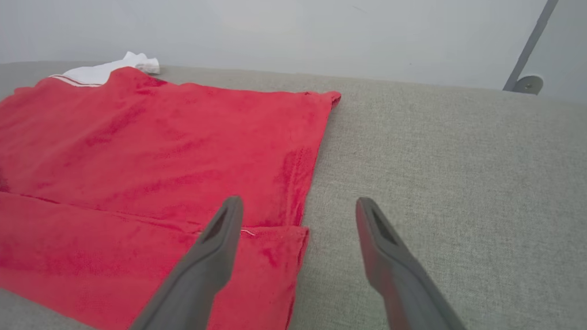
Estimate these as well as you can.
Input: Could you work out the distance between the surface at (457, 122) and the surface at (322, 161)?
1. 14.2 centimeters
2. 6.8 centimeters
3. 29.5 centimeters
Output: 1.
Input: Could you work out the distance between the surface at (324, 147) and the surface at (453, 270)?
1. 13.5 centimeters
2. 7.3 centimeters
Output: 1.
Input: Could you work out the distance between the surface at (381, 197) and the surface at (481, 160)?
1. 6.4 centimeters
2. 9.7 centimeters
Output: 2.
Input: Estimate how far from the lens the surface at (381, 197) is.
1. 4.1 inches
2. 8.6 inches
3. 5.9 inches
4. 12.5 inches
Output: 2.
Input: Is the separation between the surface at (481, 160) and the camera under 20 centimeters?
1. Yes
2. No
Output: 2.
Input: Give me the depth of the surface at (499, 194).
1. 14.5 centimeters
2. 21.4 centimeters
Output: 2.
